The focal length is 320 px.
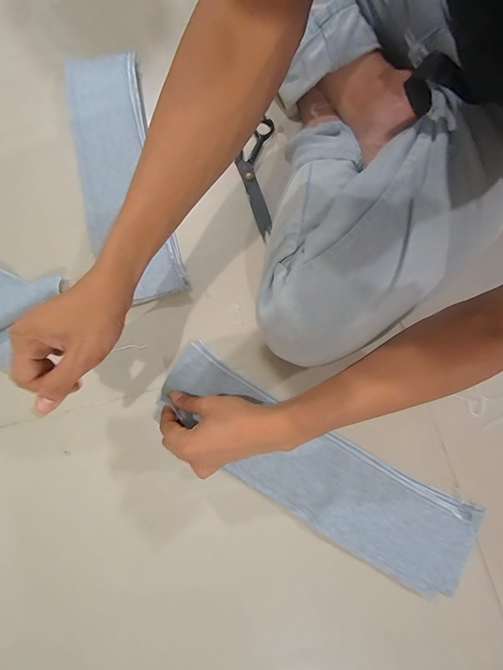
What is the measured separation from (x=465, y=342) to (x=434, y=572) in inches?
11.20

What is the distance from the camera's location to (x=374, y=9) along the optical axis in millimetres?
402

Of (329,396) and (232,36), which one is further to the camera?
(329,396)

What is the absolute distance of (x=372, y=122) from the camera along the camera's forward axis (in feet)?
1.338

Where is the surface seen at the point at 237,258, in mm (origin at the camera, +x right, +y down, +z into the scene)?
(-20, -109, 461)

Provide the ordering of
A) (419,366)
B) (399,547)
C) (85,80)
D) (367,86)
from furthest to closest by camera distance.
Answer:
(85,80) → (367,86) → (399,547) → (419,366)

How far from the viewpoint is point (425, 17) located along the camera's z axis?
36.3cm

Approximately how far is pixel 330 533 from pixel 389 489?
90mm

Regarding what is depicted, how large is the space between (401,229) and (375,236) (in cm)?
2.9

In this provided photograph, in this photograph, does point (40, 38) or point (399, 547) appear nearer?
point (399, 547)

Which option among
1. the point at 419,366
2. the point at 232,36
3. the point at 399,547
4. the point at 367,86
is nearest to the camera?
the point at 232,36

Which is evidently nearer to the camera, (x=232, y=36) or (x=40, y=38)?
(x=232, y=36)

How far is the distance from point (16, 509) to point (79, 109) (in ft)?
1.870

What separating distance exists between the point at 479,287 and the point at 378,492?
41.9cm

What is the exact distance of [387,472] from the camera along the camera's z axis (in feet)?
1.327

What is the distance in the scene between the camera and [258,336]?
43.6 centimetres

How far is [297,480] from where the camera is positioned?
1.290 feet

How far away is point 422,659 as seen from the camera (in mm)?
384

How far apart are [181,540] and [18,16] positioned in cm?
89.4

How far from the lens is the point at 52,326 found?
0.263 meters

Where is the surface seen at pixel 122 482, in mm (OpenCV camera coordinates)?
(-162, 185, 405)

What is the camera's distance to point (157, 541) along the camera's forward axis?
390 mm

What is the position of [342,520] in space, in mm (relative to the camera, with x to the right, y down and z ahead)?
(109, 222, 385)
